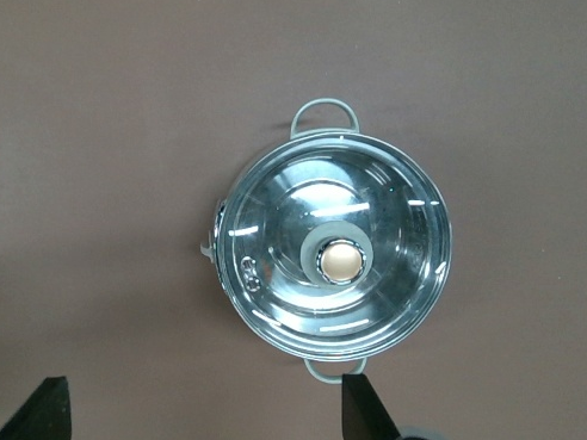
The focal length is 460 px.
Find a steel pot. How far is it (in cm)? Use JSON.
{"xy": [327, 248], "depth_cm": 43.3}
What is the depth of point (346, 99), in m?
0.586
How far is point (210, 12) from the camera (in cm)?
58.2
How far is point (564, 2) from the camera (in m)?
0.557
